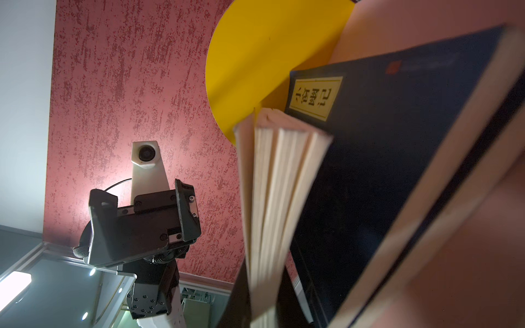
Q1. The book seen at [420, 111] should sit in the middle of the final image. Adding canvas is not allowed, only trimming: which side, left or right?
A. right
B. left
A1. B

Q2. From the camera's point of view, which way should the gripper move to get away from the book, left or right?
A. left
B. right
A2. A

